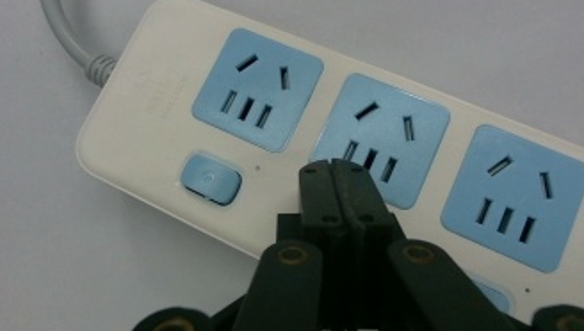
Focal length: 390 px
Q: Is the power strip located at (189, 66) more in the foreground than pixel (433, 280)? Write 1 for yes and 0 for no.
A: 0
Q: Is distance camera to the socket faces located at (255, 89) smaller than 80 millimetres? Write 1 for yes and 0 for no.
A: 0
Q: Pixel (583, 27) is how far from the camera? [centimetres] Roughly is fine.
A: Pixel (583, 27) sits about 15 centimetres away.
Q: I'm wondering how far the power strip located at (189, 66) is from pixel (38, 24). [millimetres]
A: roughly 96 millimetres
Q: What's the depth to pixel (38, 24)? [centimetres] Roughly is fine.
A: 17 centimetres.
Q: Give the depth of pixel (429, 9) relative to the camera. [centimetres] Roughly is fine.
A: 15 centimetres or so.
